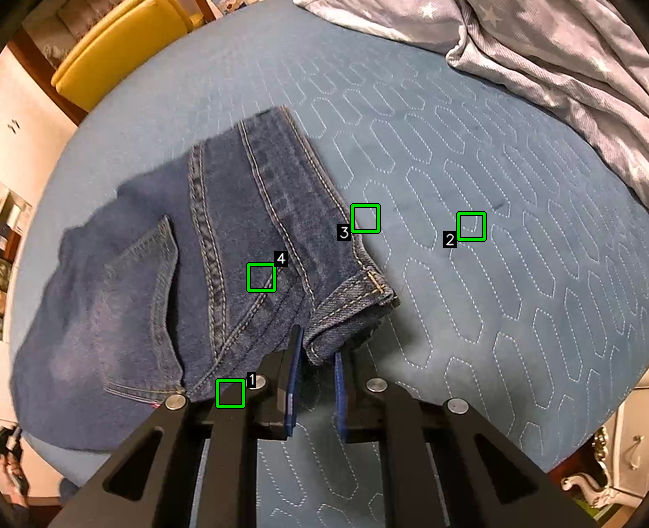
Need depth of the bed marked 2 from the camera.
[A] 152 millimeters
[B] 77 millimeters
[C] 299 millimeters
A
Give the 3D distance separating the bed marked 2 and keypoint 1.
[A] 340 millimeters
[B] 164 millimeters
B
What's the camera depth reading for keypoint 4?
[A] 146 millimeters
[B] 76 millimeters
A
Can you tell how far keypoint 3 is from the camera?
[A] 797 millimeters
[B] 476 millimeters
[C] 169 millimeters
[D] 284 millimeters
C
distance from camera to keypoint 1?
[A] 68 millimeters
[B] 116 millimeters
A
